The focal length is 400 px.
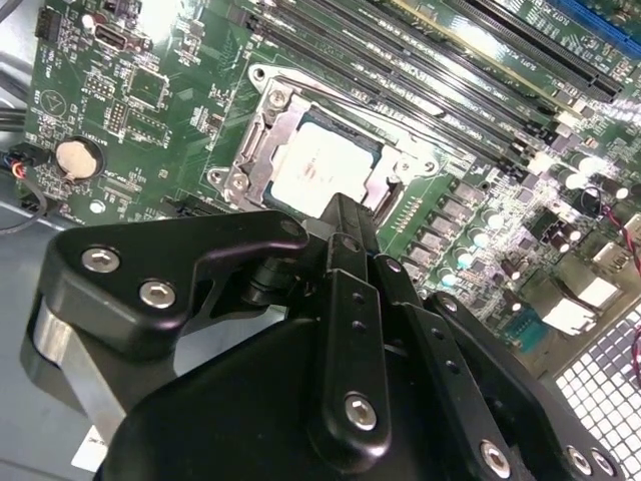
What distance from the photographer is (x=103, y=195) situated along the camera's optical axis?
0.707ft

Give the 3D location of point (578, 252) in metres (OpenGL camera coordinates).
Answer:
(0.146, -0.008, -0.221)

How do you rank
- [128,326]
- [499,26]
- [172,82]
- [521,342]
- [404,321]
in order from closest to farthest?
[128,326] < [404,321] < [499,26] < [172,82] < [521,342]

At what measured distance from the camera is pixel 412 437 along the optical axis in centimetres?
7.3

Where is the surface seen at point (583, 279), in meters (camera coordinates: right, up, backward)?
(0.139, -0.022, -0.206)

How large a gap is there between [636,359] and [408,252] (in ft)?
0.378

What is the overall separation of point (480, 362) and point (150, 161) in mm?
180

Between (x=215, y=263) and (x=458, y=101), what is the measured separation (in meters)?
0.149

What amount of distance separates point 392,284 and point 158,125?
0.147m

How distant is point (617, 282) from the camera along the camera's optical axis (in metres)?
0.207

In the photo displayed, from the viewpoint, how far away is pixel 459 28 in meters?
0.173

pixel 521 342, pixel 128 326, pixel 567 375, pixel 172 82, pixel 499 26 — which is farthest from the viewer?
pixel 521 342

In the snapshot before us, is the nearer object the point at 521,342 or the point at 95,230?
the point at 95,230

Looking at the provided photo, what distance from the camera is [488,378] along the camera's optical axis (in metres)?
0.104

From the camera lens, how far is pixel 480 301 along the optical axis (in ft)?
0.788

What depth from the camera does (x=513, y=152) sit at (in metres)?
0.192

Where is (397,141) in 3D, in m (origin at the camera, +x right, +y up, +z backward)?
(0.039, 0.047, -0.196)

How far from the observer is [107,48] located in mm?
182

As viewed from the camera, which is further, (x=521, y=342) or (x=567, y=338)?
(x=521, y=342)

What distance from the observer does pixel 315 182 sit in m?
0.201

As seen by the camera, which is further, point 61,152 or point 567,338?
point 567,338

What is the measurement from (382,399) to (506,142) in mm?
166

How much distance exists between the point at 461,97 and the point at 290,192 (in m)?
0.094
